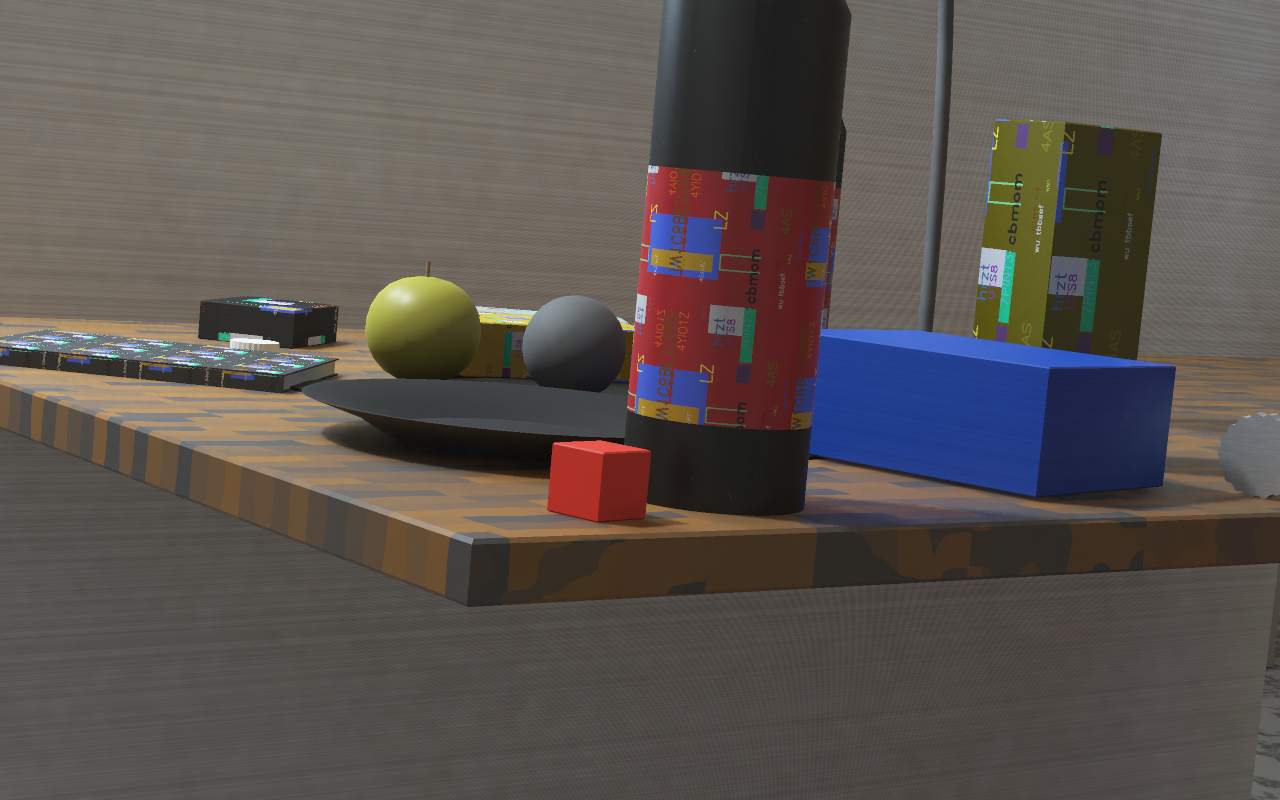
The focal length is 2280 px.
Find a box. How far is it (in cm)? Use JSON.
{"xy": [268, 321], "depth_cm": 166.6}
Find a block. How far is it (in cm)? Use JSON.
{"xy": [599, 481], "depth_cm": 98.2}
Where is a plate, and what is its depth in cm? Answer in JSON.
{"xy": [479, 413], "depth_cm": 128.7}
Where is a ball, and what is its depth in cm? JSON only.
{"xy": [574, 345], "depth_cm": 143.1}
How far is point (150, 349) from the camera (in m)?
1.453
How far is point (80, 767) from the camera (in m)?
1.804
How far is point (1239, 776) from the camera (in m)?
2.705
